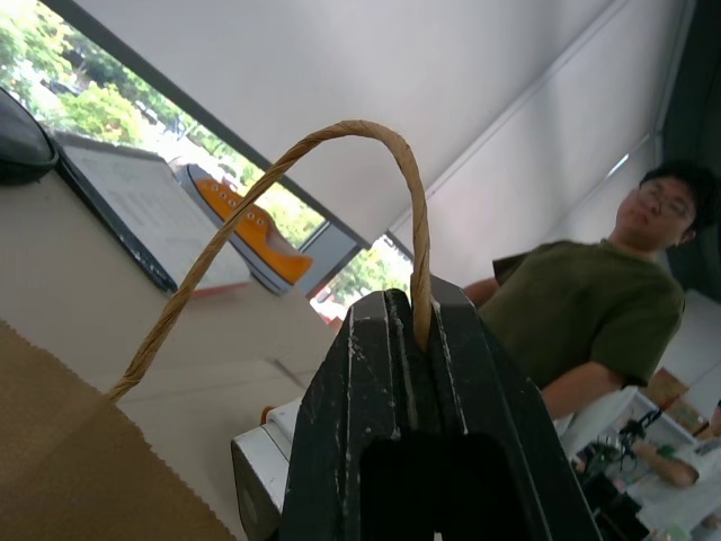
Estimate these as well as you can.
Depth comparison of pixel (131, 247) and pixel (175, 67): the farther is pixel (175, 67).
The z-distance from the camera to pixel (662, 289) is 95.8 cm.
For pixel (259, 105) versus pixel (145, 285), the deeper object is pixel (259, 105).
